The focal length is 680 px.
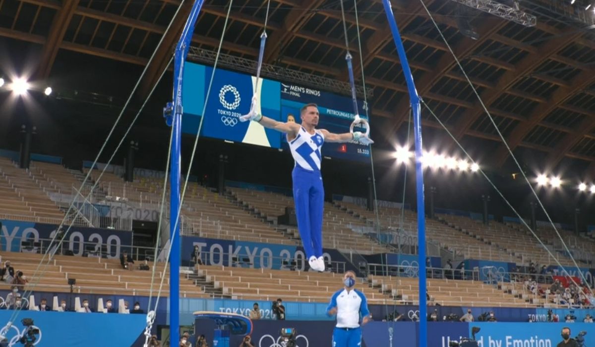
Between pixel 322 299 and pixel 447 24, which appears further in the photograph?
pixel 447 24

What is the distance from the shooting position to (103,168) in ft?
93.8

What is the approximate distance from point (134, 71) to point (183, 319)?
15.5 m

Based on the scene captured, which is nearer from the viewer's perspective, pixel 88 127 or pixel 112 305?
pixel 112 305

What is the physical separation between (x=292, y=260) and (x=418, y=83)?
505 inches

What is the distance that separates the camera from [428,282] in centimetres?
2659

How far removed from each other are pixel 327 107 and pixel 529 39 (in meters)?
13.2

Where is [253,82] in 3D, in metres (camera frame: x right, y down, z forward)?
(-1.47, -3.03, 22.67)

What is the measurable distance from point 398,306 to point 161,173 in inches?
545

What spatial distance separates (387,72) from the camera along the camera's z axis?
33.2 meters

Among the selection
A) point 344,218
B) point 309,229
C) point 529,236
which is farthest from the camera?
point 529,236

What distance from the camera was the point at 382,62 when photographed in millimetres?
32438

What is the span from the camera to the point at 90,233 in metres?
22.4

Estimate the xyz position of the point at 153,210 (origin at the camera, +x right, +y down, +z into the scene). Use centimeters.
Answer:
(-545, 141, 2583)

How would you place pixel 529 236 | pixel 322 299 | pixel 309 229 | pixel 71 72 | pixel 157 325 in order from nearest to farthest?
1. pixel 309 229
2. pixel 157 325
3. pixel 322 299
4. pixel 71 72
5. pixel 529 236

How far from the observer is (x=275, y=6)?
27578 mm

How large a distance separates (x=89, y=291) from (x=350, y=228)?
1553 cm

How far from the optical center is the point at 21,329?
1223 centimetres

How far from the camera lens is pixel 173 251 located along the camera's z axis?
23.7 feet

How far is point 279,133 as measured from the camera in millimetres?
23891

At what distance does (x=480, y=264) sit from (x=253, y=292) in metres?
14.3

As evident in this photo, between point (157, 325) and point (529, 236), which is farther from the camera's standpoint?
point (529, 236)

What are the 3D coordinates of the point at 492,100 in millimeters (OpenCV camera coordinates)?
(10106, -3785, 35438)
